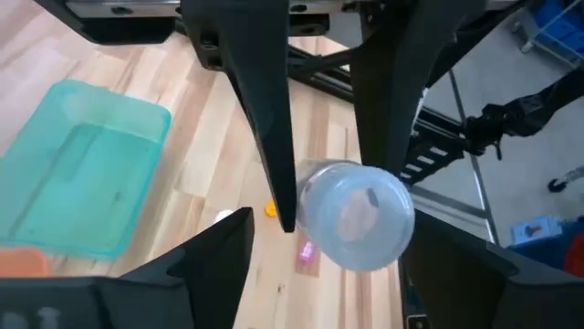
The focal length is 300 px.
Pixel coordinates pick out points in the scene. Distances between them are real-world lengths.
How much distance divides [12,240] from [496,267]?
412mm

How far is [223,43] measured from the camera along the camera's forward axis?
3.32 inches

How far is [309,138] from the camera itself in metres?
0.540

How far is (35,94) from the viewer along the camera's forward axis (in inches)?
14.88

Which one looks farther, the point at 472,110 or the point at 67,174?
the point at 472,110

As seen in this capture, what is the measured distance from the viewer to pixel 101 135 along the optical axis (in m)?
0.388

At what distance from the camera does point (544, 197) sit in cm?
227.0

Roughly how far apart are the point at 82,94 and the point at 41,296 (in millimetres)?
399

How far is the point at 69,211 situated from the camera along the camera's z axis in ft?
1.089

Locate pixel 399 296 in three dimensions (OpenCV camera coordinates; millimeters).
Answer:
(162, 200, 456)

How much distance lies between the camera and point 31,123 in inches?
11.74

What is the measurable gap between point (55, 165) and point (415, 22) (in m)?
0.413

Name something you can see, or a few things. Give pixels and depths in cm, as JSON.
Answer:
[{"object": "teal bin", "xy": [82, 183], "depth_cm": 35.1}, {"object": "cap end-on", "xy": [355, 215], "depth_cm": 8.8}]

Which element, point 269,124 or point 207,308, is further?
point 269,124

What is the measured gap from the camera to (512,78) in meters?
3.106

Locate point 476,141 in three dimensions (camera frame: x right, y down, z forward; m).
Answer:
(0.442, -0.064, 0.712)

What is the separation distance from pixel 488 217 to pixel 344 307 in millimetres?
1986

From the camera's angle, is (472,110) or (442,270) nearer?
(442,270)
